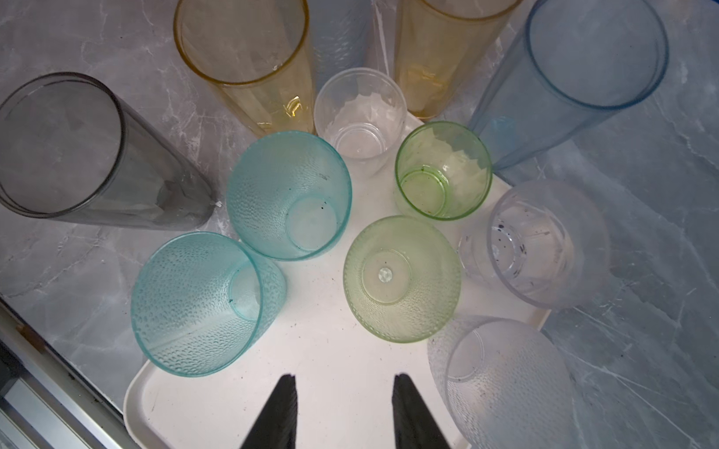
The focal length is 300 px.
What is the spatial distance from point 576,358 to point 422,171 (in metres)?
0.220

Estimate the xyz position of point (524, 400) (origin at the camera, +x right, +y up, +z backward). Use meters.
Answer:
(0.101, -0.101, -0.187)

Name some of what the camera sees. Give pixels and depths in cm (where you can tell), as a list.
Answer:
- yellow tumblers [242,35]
- blue tumbler [595,44]: 20.4 cm

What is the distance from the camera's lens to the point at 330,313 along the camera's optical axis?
0.285 meters

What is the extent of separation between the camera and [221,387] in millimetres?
273

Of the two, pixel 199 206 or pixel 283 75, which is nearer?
pixel 283 75

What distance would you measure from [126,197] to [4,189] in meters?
0.063

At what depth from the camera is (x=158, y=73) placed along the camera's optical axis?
0.323 meters

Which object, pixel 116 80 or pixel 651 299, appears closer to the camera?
pixel 651 299

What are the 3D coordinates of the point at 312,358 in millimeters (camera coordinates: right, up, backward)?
(-45, -118, -279)

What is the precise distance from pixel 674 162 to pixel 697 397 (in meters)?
0.213

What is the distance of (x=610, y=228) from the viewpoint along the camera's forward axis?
306 mm

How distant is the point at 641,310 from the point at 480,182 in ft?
0.700

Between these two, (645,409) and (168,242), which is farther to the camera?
(645,409)

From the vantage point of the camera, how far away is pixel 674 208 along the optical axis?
0.311m

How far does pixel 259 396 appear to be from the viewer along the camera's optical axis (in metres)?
0.273

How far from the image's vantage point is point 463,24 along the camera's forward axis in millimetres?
180

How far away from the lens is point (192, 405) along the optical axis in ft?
0.886
